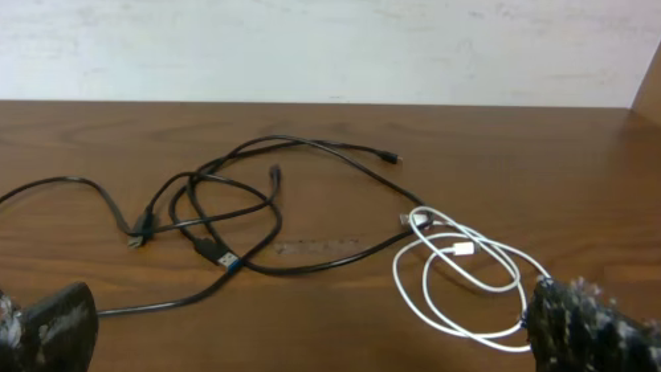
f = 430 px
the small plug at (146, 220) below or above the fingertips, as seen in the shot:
Above
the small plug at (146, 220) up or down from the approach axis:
Down
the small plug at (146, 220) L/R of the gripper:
Left
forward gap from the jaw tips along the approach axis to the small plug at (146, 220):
0.252 metres
